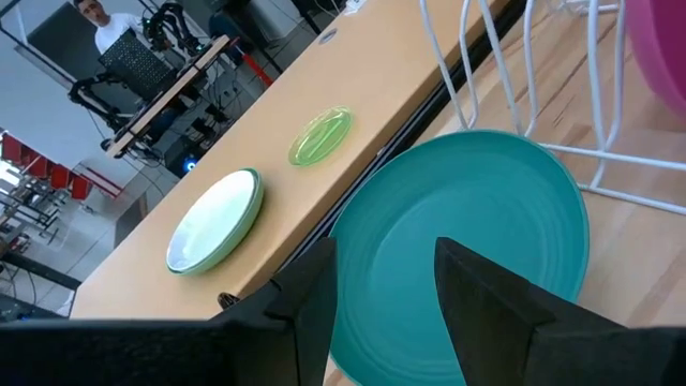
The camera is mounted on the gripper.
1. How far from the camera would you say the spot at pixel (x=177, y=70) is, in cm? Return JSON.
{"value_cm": 251.6}
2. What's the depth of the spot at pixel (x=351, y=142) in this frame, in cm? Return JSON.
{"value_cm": 61.2}
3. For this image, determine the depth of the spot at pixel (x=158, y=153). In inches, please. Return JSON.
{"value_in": 103.6}
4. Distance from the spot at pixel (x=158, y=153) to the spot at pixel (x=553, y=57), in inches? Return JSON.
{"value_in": 109.6}
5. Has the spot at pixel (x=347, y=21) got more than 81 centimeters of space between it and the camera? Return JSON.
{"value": true}
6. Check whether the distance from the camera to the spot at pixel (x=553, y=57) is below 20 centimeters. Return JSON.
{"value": false}
